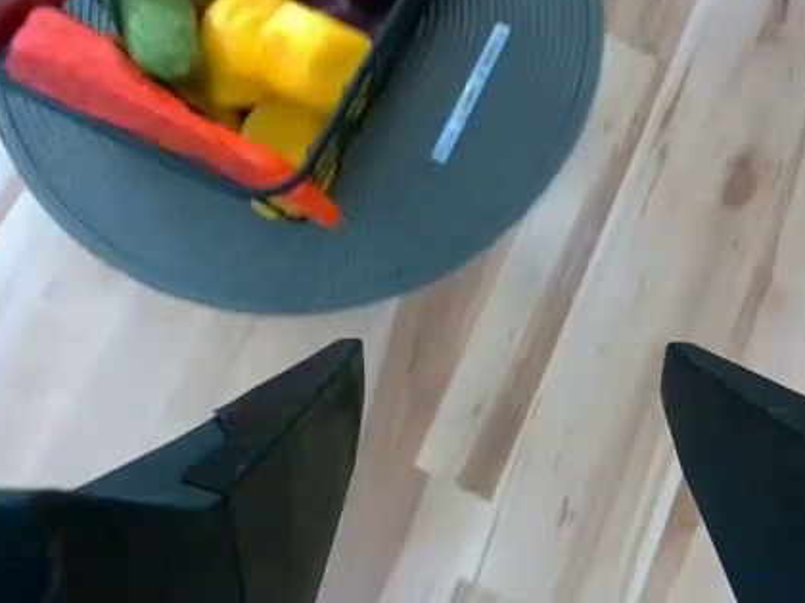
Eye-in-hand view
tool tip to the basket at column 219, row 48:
0.25 metres.
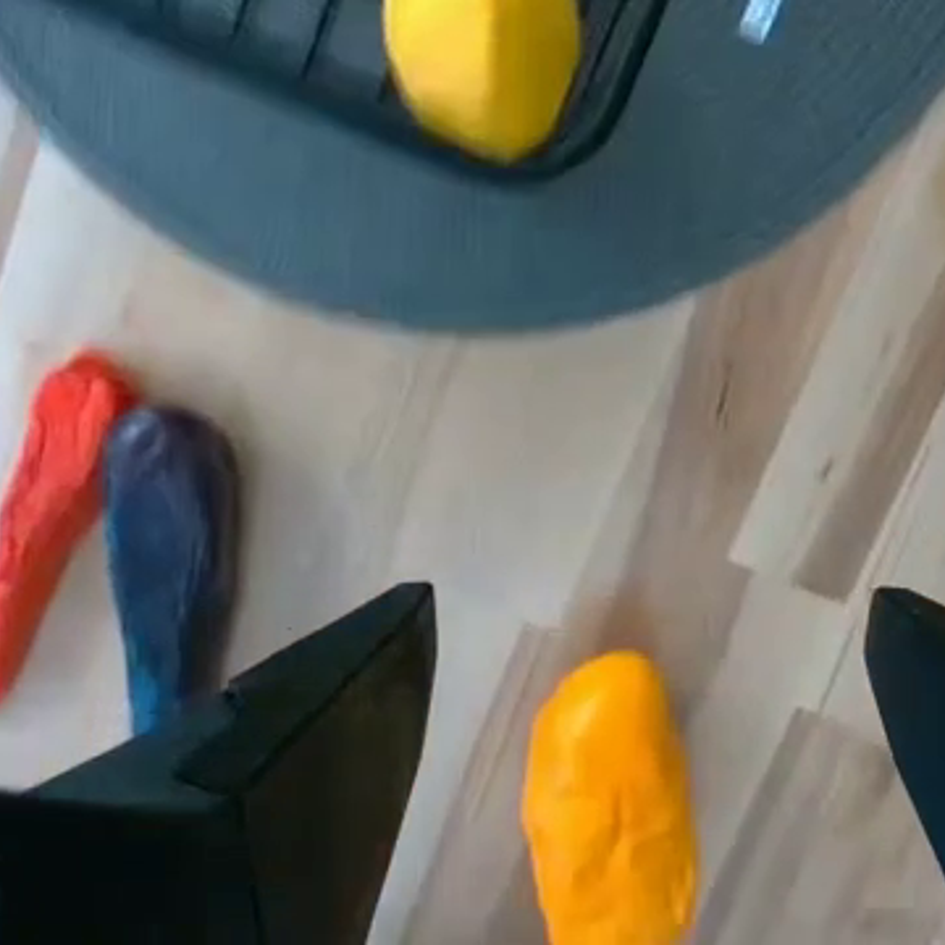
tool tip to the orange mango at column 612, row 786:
0.16 metres.
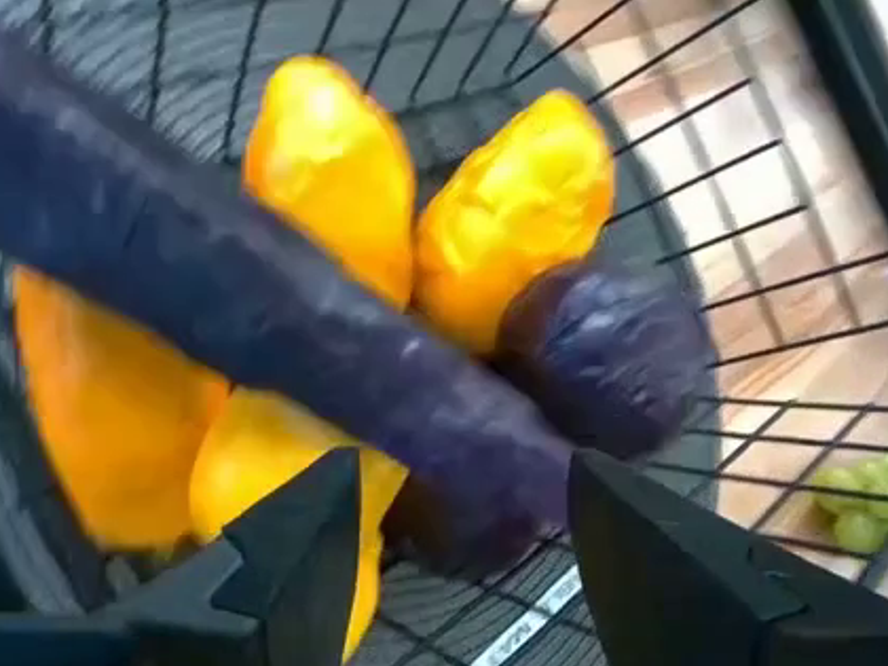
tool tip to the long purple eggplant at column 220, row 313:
0.06 metres.
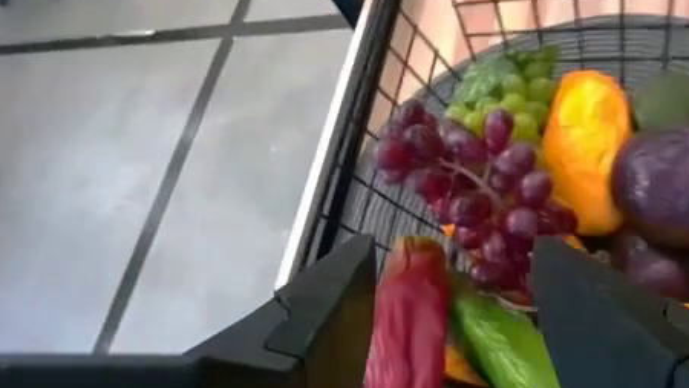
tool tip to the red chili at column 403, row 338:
0.14 metres.
